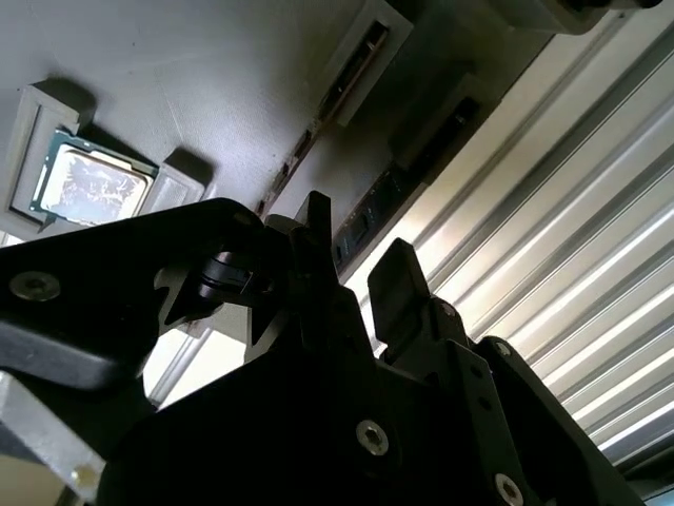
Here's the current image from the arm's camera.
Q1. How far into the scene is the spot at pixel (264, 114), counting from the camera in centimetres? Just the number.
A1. 15.2

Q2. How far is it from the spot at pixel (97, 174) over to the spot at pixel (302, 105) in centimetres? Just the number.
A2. 8.1

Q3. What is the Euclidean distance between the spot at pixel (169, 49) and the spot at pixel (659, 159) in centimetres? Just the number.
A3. 19.3

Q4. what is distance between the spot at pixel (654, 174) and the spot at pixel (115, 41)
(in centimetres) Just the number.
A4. 21.3

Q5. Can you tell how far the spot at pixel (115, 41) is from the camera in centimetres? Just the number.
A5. 13.9

